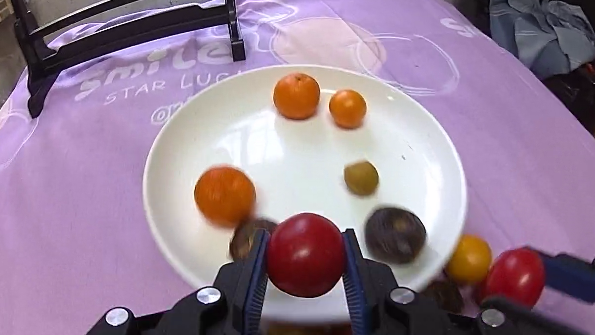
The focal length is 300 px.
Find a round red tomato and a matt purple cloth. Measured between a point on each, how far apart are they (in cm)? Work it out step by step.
Round red tomato: at (306, 254), depth: about 10.2 cm
Matt purple cloth: at (62, 215), depth: about 22.0 cm
Gap in the image plane: about 23.3 cm
Depth gap = 22.0 - 10.2 = 11.8 cm
Straight-line distance = sqrt(gap in the image plane^2 + depth gap^2) = sqrt(23.3^2 + 11.8^2) = 26.1 cm
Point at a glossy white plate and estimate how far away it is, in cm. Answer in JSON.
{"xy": [432, 155], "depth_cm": 25.4}
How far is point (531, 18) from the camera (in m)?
0.744
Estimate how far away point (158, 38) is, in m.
0.394
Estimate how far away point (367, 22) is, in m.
0.441
